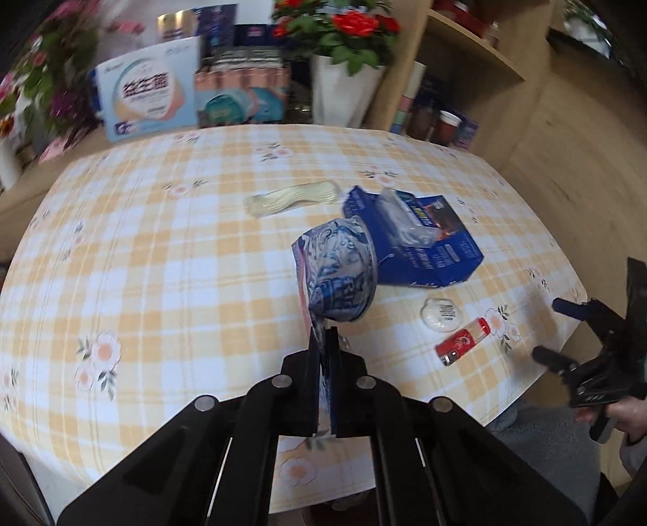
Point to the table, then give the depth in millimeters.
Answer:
(162, 242), 234 millimeters

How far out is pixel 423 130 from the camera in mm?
614

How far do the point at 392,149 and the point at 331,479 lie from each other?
0.548 m

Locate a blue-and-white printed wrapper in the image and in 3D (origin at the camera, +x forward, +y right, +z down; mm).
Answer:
(337, 271), at (94, 6, 1)

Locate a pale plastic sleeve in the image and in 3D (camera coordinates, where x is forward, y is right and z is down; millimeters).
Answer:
[290, 198], at (293, -37, -85)

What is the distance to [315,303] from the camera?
0.311 ft

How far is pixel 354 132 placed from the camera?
1.613 ft

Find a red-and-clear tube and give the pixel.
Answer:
[463, 342]

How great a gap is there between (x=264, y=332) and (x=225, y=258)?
89mm

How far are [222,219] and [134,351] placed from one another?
6.85 inches

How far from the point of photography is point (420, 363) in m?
0.208

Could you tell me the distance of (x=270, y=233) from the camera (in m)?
0.268

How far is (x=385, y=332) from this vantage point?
22.2 cm

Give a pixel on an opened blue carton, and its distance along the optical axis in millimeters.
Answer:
(438, 261), 265 millimeters

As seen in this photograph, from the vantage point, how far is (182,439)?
0.154 feet

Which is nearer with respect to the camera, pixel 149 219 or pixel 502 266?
pixel 149 219

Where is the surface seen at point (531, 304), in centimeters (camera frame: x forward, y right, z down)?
(28.5, 33.1, 5.7)

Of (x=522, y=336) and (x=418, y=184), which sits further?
(x=418, y=184)

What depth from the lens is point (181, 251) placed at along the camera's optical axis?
0.234 metres

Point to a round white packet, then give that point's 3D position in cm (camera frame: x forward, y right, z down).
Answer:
[440, 315], at (23.6, 12.4, 4.9)

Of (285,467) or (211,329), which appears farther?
(211,329)

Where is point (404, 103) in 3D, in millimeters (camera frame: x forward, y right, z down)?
(508, 212, -421)

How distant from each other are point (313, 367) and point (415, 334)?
173mm
